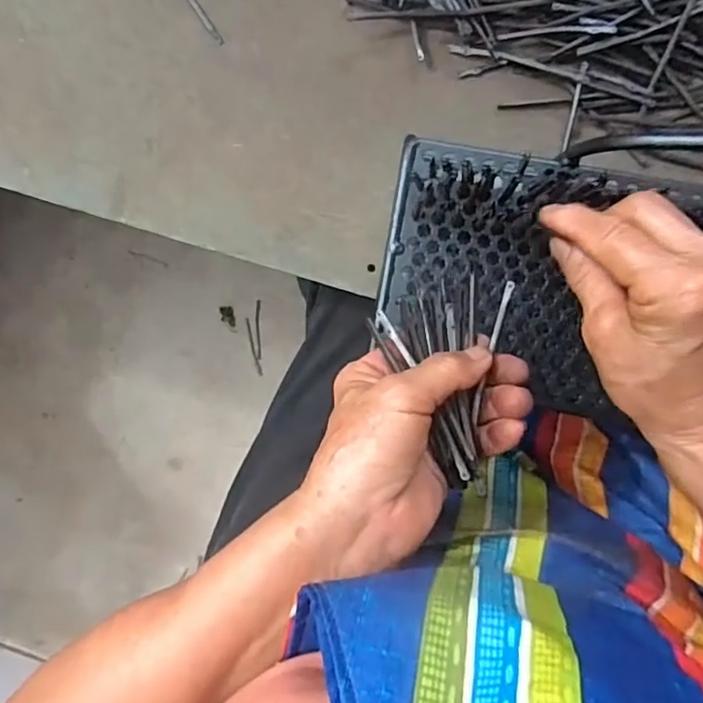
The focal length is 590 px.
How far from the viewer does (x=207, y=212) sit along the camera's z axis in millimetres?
432

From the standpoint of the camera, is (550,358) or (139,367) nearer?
(550,358)

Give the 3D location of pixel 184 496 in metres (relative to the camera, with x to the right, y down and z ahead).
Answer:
(-0.274, 0.232, 0.973)

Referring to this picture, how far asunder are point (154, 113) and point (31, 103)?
0.315 feet

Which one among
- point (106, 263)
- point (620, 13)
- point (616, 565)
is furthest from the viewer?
point (106, 263)

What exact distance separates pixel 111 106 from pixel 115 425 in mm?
713

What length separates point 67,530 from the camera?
1.012 metres

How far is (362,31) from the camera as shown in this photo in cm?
40.7

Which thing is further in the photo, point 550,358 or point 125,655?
point 550,358

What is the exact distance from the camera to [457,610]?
22.6 centimetres

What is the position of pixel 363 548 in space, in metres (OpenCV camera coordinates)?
(0.005, 0.085, 0.266)

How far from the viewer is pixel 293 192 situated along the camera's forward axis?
426mm

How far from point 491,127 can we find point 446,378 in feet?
0.738

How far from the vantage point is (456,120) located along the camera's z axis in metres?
0.414

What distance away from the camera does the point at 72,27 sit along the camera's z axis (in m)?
0.409

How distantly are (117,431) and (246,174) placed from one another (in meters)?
0.728

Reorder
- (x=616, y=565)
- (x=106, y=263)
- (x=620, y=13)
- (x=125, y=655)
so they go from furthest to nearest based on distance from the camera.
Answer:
(x=106, y=263) → (x=620, y=13) → (x=616, y=565) → (x=125, y=655)

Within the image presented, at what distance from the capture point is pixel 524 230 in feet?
1.126

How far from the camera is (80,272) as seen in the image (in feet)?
3.246

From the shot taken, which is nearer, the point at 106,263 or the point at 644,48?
the point at 644,48

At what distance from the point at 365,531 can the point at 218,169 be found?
0.941ft

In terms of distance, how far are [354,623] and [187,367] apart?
32.31 inches

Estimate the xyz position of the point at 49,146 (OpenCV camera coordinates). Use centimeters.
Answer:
(-22.7, -15.5, 42.4)
